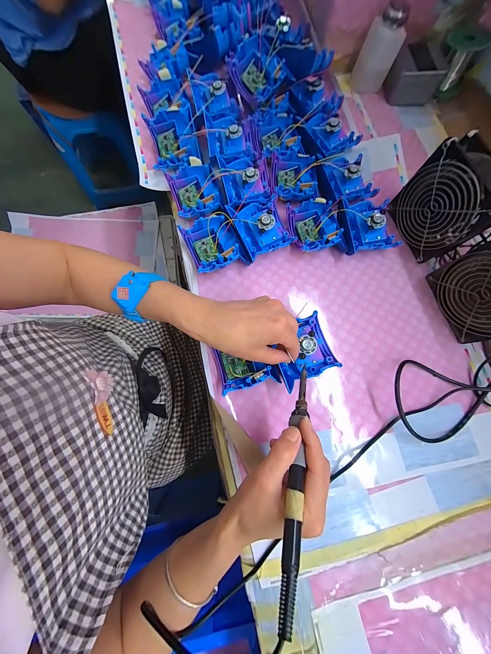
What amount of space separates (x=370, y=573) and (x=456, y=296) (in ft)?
1.263

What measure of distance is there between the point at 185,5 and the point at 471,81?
0.584 m

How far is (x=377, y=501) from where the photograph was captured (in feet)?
0.925

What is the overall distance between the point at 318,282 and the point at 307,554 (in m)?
0.367

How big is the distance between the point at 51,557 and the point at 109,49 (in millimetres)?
1149

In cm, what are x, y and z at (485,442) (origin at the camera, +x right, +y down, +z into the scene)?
(33.3, 15.9, 30.0)

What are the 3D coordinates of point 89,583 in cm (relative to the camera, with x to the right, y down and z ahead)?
(-12.6, 20.7, 17.5)

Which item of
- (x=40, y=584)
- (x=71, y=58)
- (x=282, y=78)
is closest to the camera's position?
(x=40, y=584)

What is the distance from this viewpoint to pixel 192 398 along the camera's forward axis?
0.473 m

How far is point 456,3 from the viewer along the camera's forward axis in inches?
15.59

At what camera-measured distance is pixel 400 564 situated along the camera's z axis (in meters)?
0.268

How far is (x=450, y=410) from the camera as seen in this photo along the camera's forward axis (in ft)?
1.015

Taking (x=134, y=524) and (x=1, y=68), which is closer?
(x=134, y=524)

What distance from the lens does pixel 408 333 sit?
33.5 cm

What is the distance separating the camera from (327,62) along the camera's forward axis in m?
0.388

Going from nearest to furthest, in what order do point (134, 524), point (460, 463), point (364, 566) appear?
point (134, 524) → point (364, 566) → point (460, 463)

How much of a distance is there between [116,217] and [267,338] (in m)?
0.946

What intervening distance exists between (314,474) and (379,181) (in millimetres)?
481

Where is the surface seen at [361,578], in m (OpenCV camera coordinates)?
(0.141, 0.307, 0.264)

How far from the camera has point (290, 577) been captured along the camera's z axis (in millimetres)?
147

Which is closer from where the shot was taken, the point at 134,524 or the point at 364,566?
the point at 134,524

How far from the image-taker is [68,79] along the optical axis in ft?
2.345

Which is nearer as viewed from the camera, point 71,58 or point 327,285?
point 327,285
